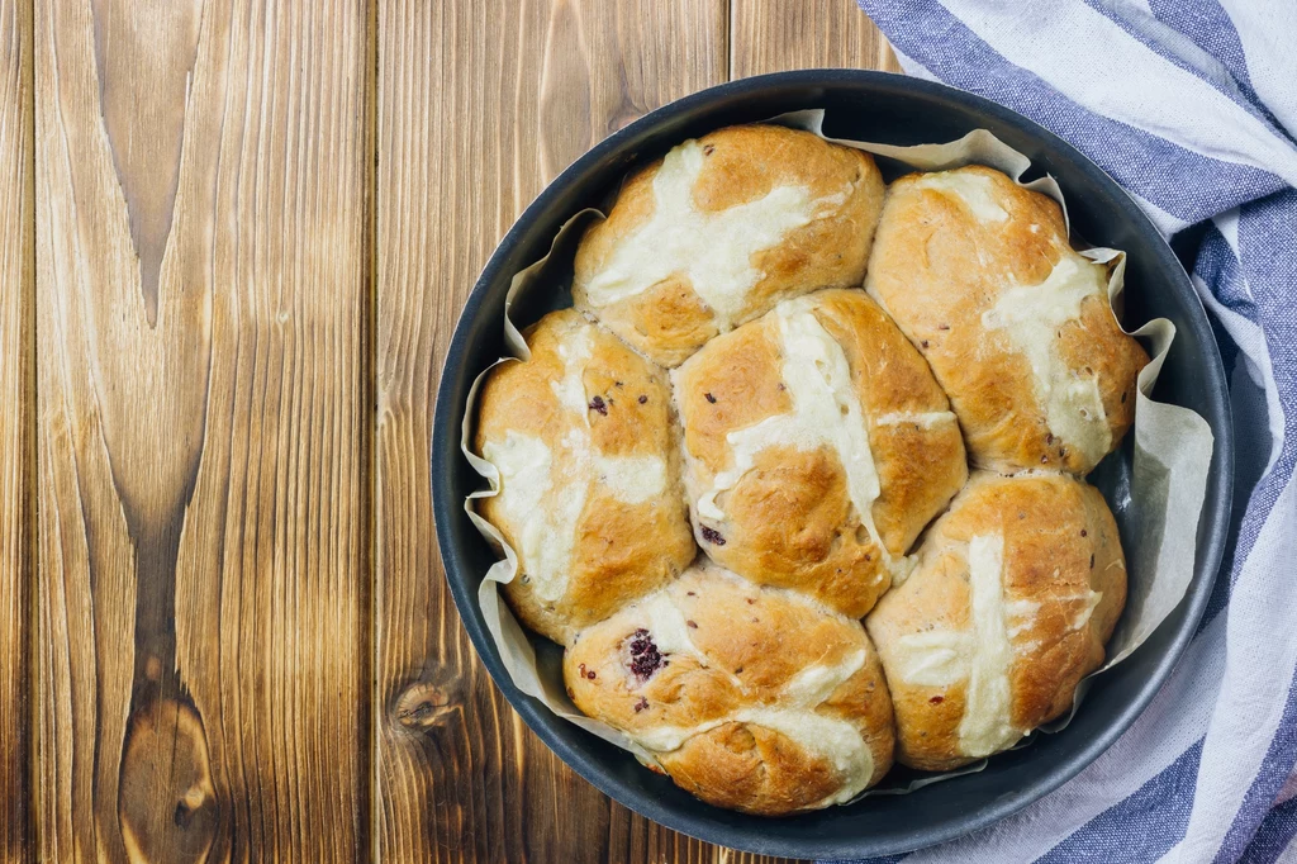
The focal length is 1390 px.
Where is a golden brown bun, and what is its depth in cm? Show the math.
Pixel: (740, 692)
Edge pixels: (579, 637), (889, 744)
Apparent size = sqrt((889 - 579)^2 + (744 - 637)^2) = 328 px
Physical size: about 10.0 cm
Distance from the camera = focal length * physical size / apparent size = 1390 * 10.0 / 328 = 42.4 cm
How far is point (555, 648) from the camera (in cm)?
45.8
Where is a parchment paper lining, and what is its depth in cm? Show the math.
Pixel: (1145, 494)
Edge pixels: (466, 509), (1207, 432)
Apparent size = sqrt((1207 - 466)^2 + (509 - 432)^2) = 745 px
Physical size: about 23.9 cm
Distance from the camera = focal length * physical size / apparent size = 1390 * 23.9 / 745 = 44.6 cm
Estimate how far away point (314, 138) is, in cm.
49.3
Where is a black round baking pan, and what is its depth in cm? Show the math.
Pixel: (1178, 387)
Edge pixels: (808, 75), (899, 848)
Apparent size = sqrt((899 - 808)^2 + (848 - 75)^2) = 778 px
Physical size: about 24.5 cm
Distance from the camera = focal length * physical size / apparent size = 1390 * 24.5 / 778 = 43.8 cm
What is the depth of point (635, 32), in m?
0.49
